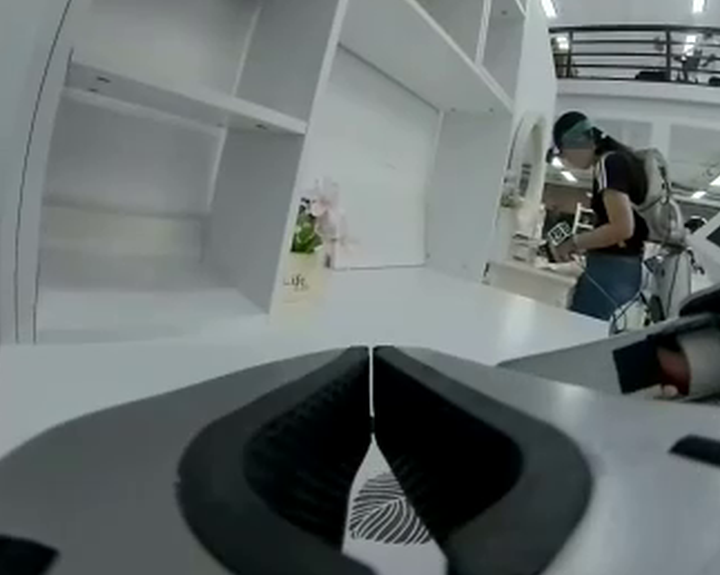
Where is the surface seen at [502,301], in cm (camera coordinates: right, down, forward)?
(33.9, 4.5, 78.9)

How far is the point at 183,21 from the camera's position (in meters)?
0.367

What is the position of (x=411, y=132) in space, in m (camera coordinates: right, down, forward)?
(0.147, -0.432, 0.870)

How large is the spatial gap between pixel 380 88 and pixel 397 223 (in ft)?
1.225

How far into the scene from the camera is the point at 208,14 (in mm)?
385

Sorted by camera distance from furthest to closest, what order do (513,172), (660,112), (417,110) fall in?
(660,112) → (513,172) → (417,110)

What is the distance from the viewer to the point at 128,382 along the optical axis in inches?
9.87

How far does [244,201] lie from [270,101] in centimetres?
14.7

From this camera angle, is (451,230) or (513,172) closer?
(451,230)

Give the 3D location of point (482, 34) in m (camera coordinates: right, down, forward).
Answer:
(0.276, -0.538, 0.567)

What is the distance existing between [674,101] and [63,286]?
14.981 feet

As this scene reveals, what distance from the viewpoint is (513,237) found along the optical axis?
1501mm

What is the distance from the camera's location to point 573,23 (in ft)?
9.839

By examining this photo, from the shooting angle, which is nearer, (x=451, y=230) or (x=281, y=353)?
(x=281, y=353)

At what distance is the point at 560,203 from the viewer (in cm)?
464.1

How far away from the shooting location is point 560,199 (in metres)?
4.622

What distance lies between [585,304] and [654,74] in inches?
141.52

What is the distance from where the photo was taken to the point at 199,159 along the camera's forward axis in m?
0.488

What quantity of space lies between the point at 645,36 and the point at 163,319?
5083 mm

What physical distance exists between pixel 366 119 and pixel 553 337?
628 millimetres

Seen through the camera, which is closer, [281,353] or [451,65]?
[281,353]

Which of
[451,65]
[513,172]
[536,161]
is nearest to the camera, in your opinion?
[451,65]

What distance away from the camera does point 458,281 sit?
3.003ft
